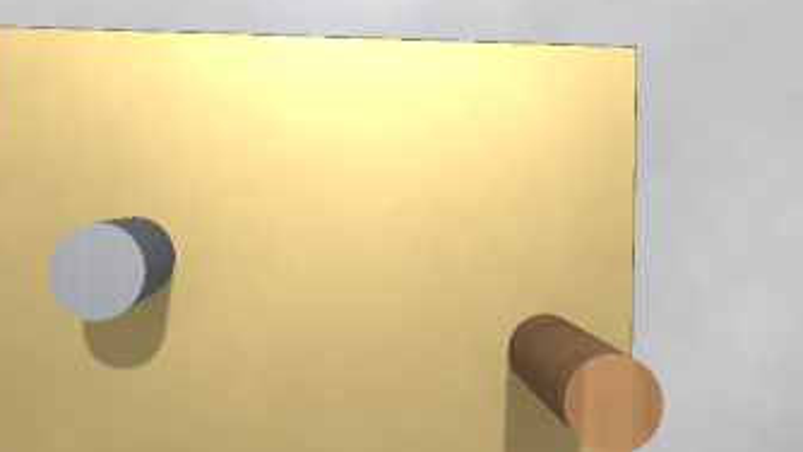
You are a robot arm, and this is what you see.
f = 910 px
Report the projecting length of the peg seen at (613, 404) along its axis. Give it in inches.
1.8 inches.
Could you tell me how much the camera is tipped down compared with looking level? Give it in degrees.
85°.
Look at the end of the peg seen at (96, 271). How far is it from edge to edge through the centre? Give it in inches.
0.7 inches.
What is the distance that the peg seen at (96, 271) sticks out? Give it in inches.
1.2 inches.
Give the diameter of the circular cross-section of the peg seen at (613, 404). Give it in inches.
0.6 inches.
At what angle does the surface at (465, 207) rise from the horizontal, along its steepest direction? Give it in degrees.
0°.
